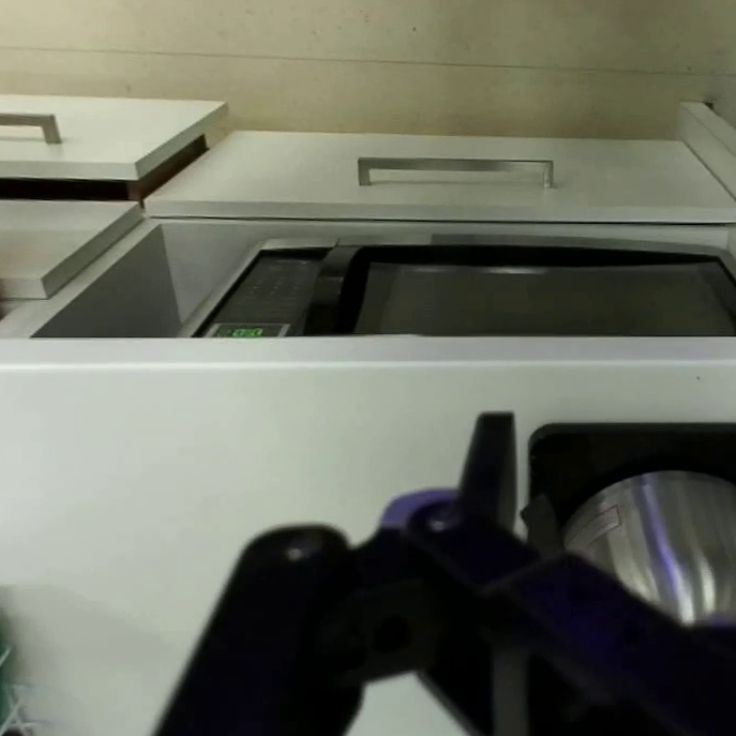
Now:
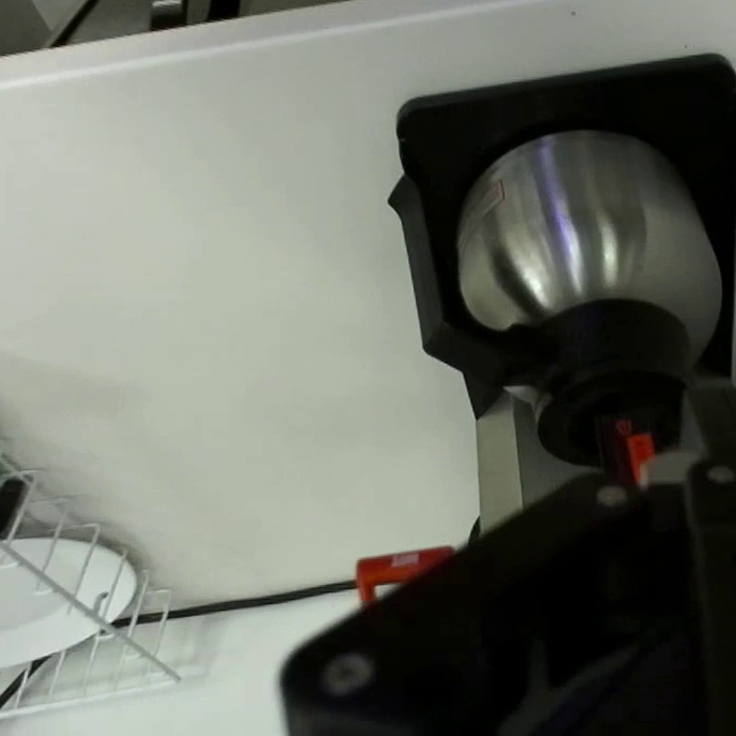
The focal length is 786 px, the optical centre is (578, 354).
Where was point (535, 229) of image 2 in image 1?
[641, 562]
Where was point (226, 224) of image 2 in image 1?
[344, 505]
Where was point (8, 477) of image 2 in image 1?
[9, 727]
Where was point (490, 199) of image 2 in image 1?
[599, 526]
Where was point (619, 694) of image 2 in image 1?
on the gripper
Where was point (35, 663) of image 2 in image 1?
out of view
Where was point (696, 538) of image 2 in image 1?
on the gripper
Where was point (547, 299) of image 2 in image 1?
hidden
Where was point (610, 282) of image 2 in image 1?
[712, 618]
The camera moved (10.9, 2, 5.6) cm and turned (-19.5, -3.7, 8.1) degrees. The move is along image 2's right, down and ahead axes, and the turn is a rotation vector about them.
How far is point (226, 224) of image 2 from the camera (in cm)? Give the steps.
Match in image 1: (344, 505)
Lens distortion: small
With the camera's turn undone = (344, 505) rotated by (19.5, 3.7, -8.1) degrees = (405, 262)
Shift in x = 405 - 226 = 179 px
Pixels from centre = 405 - 578 = -173 px
Depth = (focal length * move right - pixels from centre * move ahead) / shift = (786 * 10.9 - (-173) * 5.6) / 179 = (8567.4 - (-968.8)) / 179 = 9536.2 / 179 = 53.3 cm
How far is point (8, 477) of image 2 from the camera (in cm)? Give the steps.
Match in image 1: (9, 727)
Lens distortion: small
With the camera's turn undone = (9, 727) rotated by (19.5, 3.7, -8.1) degrees = (168, 488)
Shift in x = 168 - 8 = 160 px
Pixels from centre = 168 - 578 = -410 px
Depth = (focal length * move right - pixels from centre * move ahead) / shift = (786 * 10.9 - (-410) * 5.6) / 160 = (8567.4 - (-2296)) / 160 = 10863.4 / 160 = 67.9 cm
